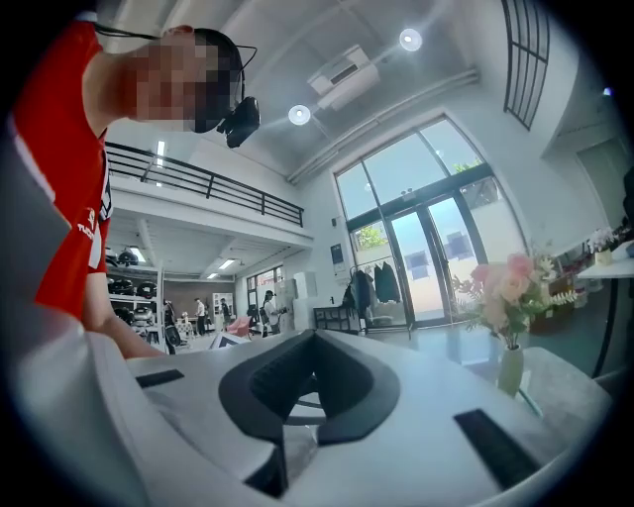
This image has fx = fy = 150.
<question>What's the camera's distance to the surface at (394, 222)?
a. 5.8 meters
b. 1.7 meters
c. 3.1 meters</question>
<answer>c</answer>
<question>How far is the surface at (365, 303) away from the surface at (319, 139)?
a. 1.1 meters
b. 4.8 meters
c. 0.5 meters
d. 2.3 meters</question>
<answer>b</answer>
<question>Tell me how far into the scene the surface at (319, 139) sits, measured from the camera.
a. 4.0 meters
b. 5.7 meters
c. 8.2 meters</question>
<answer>a</answer>
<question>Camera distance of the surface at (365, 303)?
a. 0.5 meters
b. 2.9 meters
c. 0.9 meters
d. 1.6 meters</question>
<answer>b</answer>
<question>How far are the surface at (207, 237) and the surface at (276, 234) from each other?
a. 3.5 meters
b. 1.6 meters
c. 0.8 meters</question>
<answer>b</answer>
